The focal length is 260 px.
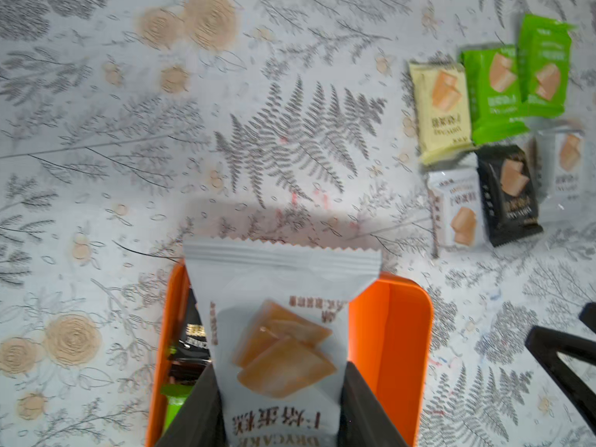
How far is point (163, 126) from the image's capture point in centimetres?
20.0

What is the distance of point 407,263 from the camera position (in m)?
0.25

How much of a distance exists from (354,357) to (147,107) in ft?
0.88

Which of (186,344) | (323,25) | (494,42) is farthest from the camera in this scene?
(494,42)

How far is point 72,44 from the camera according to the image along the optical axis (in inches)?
7.23

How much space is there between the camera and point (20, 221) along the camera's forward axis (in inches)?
6.99

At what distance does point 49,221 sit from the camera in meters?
0.18

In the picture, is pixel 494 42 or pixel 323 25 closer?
pixel 323 25

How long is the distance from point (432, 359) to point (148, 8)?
1.252ft

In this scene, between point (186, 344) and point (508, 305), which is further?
point (508, 305)

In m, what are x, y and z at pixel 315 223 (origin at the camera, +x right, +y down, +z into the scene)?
(0.015, 0.000, 0.233)

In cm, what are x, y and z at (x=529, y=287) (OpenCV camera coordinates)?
(23.2, 6.1, 28.4)

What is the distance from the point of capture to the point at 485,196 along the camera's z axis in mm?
263

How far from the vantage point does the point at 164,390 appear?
6.73 inches

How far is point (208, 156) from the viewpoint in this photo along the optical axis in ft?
0.69

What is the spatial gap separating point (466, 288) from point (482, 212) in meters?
0.07

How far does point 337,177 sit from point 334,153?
20mm

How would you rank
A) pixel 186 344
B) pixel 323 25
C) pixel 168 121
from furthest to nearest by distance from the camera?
1. pixel 323 25
2. pixel 168 121
3. pixel 186 344

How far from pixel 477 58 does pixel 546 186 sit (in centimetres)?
13.5

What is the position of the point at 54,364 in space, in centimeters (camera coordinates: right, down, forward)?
(-19.2, 10.4, 18.5)

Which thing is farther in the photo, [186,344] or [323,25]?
[323,25]

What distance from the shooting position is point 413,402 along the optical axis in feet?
0.67

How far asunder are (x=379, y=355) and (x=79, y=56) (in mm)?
344
